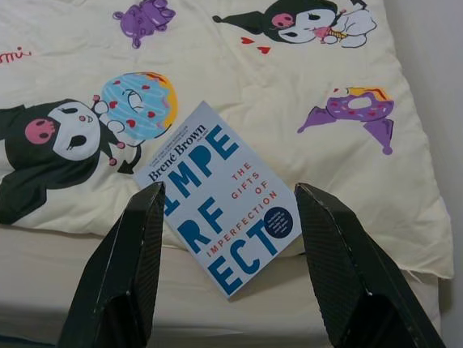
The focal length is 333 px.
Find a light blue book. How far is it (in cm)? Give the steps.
Pixel: (220, 198)
Endpoints: (168, 140), (272, 258)
Apparent size = sqrt((272 - 168)**2 + (258 - 140)**2) = 157 px
Real size ~ 19.1 cm
Distance = focal length * real size / apparent size = 333 * 19.1 / 157 = 40.5 cm
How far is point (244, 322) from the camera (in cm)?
38.6
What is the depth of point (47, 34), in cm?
58.5
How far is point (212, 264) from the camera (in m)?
0.390
